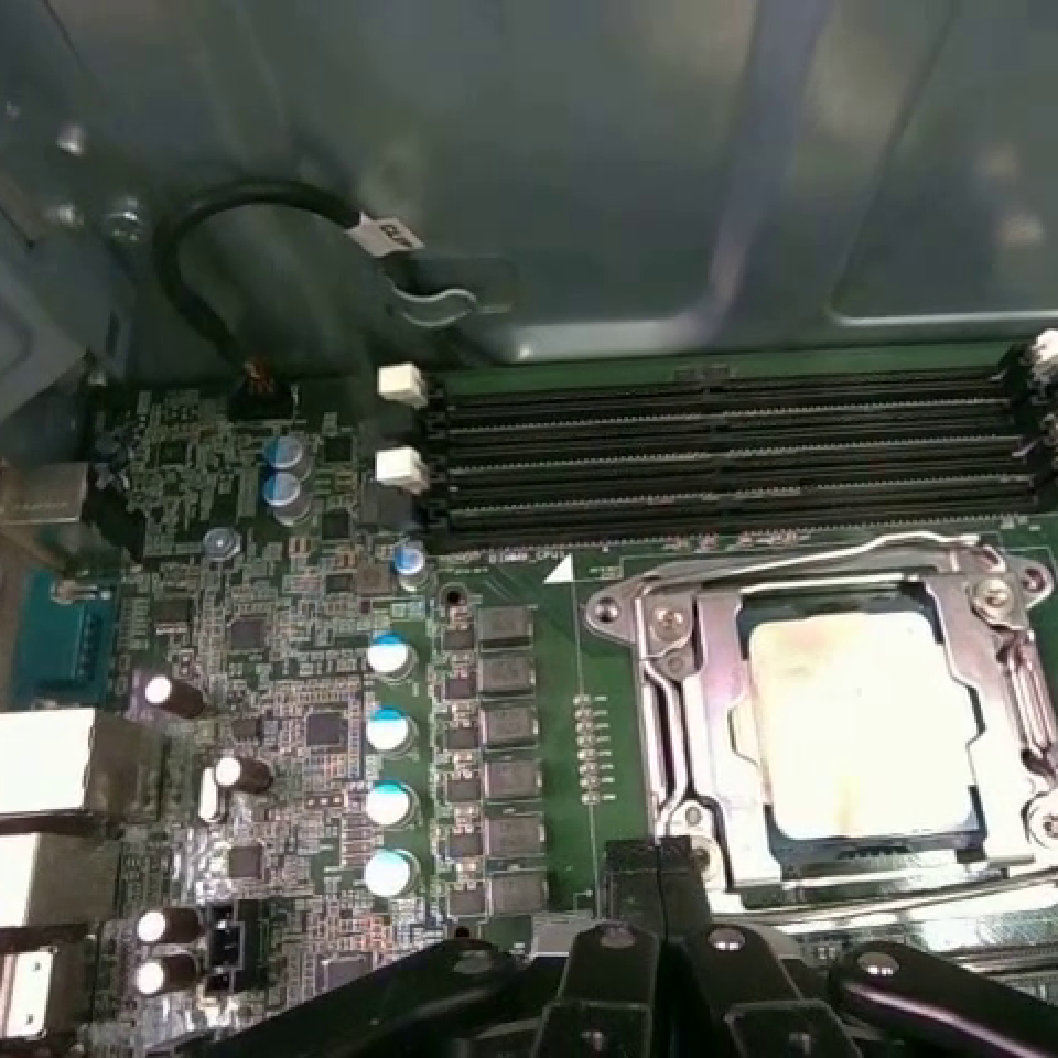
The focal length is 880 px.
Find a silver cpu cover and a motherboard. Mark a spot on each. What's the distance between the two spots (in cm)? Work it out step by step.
Silver cpu cover: pixel (856, 750), depth ≈ 16.9 cm
Motherboard: pixel (415, 748), depth ≈ 17.4 cm
Gap across the image ≈ 8.6 cm
Depth gap = 17.4 - 16.9 = 0.5 cm
Straight-line distance = sqrt(gap across the image^2 + depth gap^2) = sqrt(8.6^2 + 0.5^2) = 8.6 cm
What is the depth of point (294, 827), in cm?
16.8
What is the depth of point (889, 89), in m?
0.146
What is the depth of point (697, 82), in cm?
14.3
